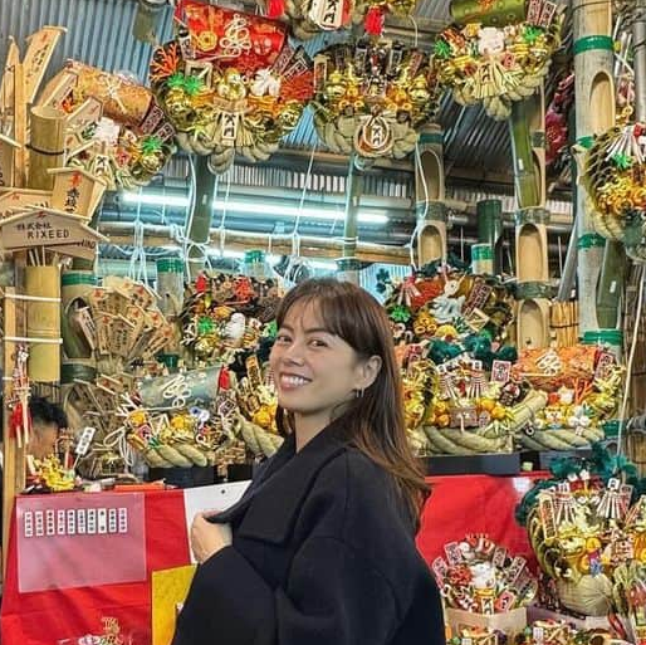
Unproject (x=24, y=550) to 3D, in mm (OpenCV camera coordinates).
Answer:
(-790, 600, 2567)

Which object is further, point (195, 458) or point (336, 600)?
point (195, 458)

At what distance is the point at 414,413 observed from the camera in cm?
323

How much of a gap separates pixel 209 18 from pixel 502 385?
5.79ft

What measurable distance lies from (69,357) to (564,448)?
179cm

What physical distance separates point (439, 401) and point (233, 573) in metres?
1.80

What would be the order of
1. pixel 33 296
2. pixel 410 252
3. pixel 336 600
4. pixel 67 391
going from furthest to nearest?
pixel 410 252
pixel 67 391
pixel 33 296
pixel 336 600

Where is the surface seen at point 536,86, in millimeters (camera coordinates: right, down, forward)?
(884, -985, 4070)

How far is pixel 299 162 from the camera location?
17.4 ft

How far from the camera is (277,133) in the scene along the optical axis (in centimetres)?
387

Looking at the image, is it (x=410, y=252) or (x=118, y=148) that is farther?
(x=410, y=252)

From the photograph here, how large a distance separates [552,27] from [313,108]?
1038mm

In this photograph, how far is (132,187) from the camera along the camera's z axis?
12.7 feet

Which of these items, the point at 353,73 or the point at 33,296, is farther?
the point at 353,73

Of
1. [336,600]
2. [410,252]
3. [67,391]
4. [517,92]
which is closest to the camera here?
[336,600]

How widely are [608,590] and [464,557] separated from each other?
1.52 feet

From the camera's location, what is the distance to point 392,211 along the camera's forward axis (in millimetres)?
5500

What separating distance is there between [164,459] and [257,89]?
1545 millimetres

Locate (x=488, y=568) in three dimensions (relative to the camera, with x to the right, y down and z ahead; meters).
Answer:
(0.49, 0.73, 2.91)

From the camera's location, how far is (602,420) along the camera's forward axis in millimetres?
3615

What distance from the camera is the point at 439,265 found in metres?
3.73

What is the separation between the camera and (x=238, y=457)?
3105 millimetres

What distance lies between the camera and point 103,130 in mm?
3652
